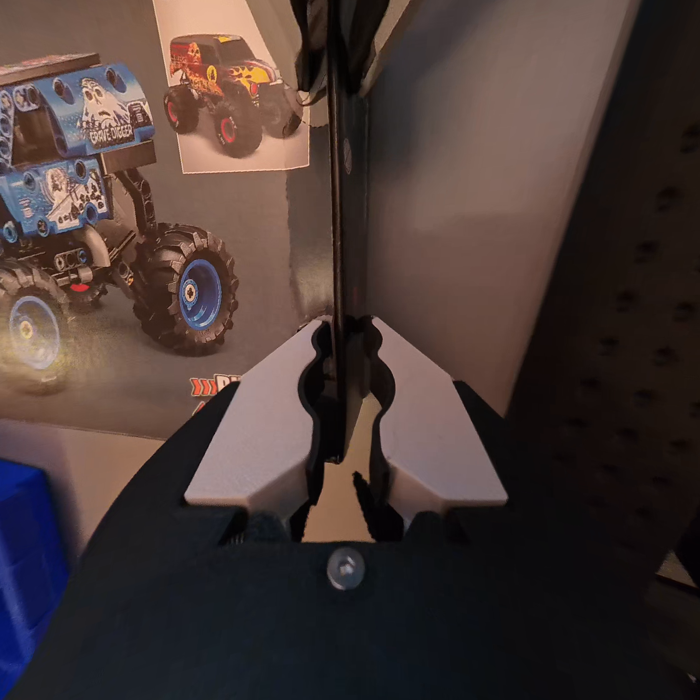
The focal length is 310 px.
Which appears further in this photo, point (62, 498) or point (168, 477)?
point (62, 498)

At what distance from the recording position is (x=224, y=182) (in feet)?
0.39

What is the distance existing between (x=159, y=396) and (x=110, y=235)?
73 millimetres

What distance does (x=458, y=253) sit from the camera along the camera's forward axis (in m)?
0.17

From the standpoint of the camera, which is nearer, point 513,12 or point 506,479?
point 506,479

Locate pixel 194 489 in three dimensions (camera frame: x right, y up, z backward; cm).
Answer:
(-3.3, -2.9, -6.4)

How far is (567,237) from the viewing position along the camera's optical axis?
15.3 cm

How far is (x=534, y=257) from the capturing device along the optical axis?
0.16 metres

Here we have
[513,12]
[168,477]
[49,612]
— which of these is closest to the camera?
[168,477]

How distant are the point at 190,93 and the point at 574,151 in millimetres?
167

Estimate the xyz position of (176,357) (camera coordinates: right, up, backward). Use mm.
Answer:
(-80, -3, -142)

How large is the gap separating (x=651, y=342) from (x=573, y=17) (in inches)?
5.79

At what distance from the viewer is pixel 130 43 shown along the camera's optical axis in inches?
4.34

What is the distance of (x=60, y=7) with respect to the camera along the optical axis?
0.364 feet

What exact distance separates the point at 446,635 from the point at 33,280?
20.3 cm

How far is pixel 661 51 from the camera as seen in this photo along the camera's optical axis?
12.3 cm

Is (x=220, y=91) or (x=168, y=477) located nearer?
(x=168, y=477)

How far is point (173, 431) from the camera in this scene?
15.3 cm

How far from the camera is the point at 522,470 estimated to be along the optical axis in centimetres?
6.8

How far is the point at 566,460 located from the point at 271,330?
171mm

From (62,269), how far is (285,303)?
105mm

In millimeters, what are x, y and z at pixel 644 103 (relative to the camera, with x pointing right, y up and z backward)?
(120, 101, -128)

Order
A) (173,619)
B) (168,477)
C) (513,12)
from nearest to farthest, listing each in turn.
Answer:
1. (173,619)
2. (168,477)
3. (513,12)
